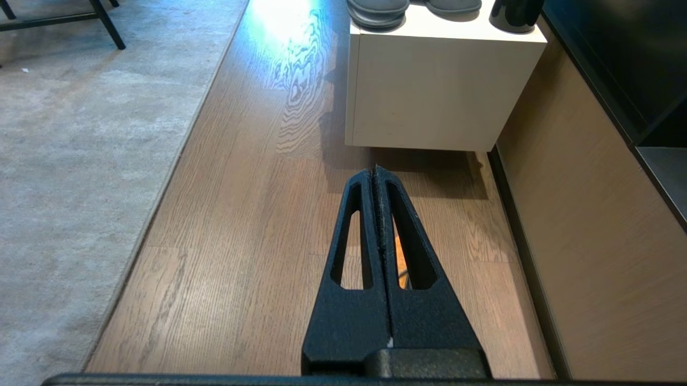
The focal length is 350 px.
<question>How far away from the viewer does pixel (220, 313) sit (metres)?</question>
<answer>Somewhere near 0.718 metres.</answer>
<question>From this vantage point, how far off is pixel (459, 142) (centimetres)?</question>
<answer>I'd estimate 86.9 centimetres.</answer>
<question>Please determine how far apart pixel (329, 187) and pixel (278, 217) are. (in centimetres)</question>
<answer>Roughly 16.3 centimetres.</answer>
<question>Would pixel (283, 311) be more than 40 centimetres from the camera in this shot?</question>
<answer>yes</answer>
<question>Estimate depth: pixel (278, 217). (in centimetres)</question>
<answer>Somewhere near 86.9 centimetres.</answer>
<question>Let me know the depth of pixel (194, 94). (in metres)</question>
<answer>1.151 metres from the camera.</answer>
